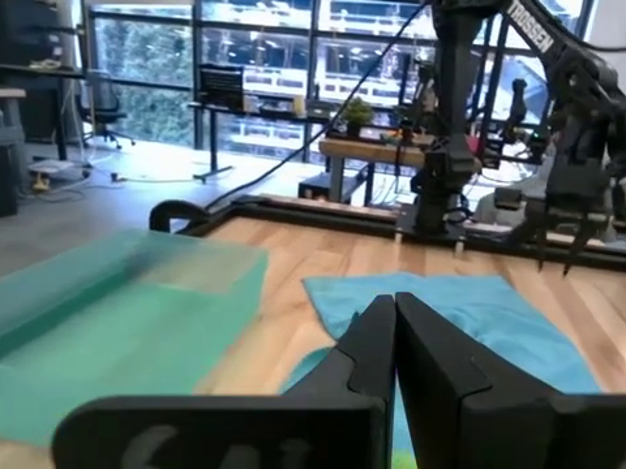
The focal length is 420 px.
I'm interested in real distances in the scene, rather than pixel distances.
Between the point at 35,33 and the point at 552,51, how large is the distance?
4.849m

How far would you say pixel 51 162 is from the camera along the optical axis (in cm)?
462.6

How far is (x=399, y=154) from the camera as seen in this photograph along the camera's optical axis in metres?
2.178

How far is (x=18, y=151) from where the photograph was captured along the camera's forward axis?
3.661 metres

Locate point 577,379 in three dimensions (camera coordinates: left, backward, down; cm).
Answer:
(-25.7, -38.5, 14.2)

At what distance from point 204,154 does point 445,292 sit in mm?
4707

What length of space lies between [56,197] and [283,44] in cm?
257.5

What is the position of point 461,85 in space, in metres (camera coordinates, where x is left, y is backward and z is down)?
(-0.243, -0.673, -0.245)

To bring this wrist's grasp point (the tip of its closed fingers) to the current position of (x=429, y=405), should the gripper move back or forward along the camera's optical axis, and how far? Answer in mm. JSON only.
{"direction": "back", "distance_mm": 36}

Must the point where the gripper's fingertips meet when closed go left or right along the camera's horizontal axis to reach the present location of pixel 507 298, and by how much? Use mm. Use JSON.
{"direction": "right", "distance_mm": 241}

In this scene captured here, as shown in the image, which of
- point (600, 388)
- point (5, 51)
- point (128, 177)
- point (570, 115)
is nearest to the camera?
point (600, 388)

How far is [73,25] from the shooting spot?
14.455 feet

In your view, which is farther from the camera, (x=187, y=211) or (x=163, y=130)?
(x=163, y=130)

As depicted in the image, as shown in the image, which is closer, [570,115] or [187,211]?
[570,115]

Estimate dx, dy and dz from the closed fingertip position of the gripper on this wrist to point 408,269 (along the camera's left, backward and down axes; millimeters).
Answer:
(-127, -527, 33)

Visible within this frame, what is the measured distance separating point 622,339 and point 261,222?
1.966 feet

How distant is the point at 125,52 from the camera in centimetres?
475.8

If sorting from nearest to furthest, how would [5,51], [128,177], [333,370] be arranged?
[333,370], [5,51], [128,177]

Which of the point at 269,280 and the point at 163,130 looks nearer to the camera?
the point at 269,280

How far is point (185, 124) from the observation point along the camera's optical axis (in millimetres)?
4860

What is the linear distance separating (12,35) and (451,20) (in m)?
4.593

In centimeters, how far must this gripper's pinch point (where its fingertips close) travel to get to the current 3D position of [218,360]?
32.2

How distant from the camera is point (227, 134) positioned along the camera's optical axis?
4.811m

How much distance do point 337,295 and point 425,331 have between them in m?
0.460

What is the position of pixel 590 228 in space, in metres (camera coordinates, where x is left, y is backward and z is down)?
(-0.338, -0.483, -0.007)

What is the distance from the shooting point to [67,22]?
14.305ft

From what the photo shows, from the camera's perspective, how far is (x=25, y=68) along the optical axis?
3.935m
